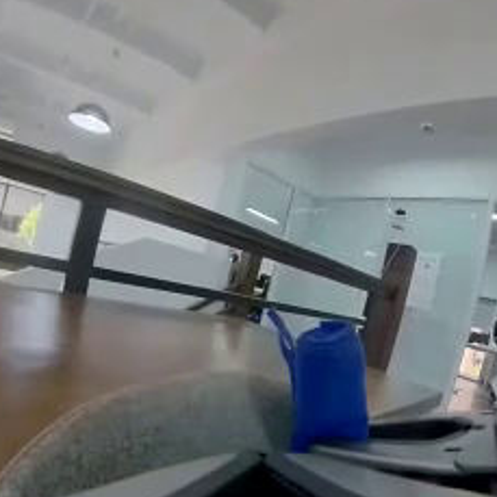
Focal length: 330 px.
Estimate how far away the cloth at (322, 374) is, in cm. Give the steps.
Physical size ~ 4.5 cm
Edge pixels: (290, 380), (363, 367)
Size in pixels = sqrt((363 - 290)**2 + (380 - 367)**2) = 74 px
Depth = focal length * physical size / size in pixels = 330 * 4.5 / 74 = 20.1 cm
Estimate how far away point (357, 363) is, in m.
0.19
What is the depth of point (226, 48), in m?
3.60
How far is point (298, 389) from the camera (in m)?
0.19
